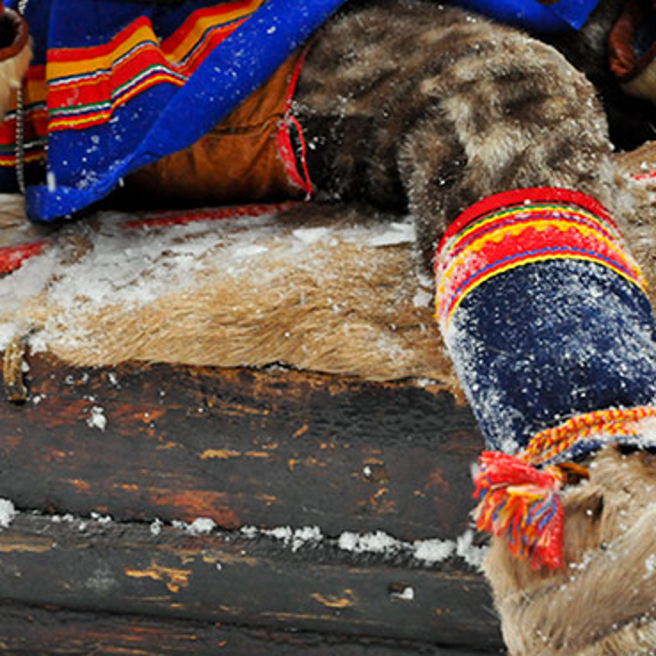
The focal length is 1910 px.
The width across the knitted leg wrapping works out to 0.13 m.
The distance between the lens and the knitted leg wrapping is 1.24 m.
